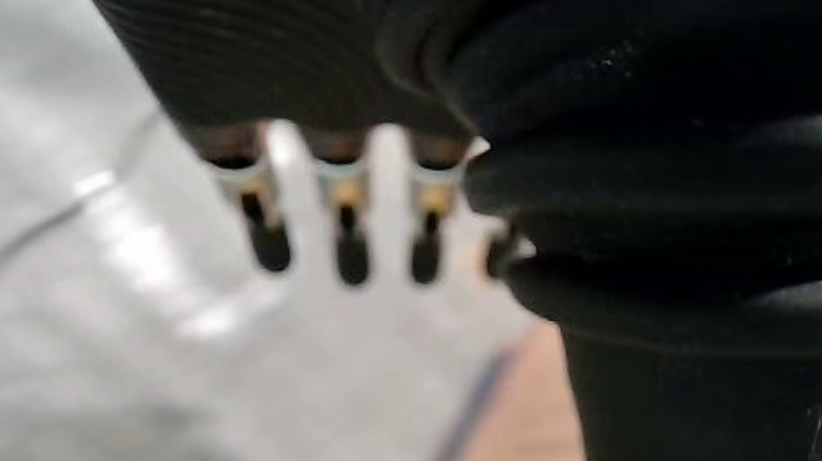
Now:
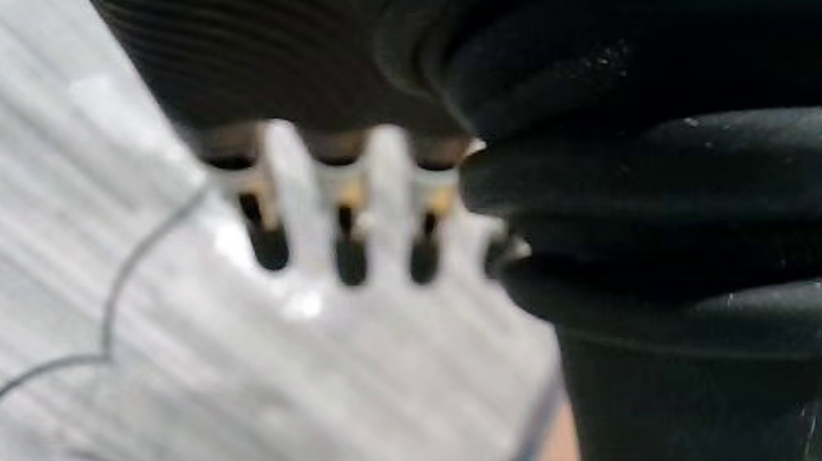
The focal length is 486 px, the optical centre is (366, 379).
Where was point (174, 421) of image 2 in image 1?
[35, 432]
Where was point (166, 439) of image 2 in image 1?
[22, 452]
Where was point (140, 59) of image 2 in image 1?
on the gripper
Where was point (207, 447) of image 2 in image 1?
out of view
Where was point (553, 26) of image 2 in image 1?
on the gripper
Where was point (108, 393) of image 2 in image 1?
out of view
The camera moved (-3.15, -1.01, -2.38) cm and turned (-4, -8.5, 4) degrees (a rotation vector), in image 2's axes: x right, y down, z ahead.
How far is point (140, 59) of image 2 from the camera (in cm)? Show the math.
Same point in image 1: it moves with the camera, so can't triangulate
Depth by eye ≈ 8.5 cm
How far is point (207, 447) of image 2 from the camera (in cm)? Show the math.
Same point in image 1: out of view, so can't triangulate
Depth by eye ≈ 57.8 cm
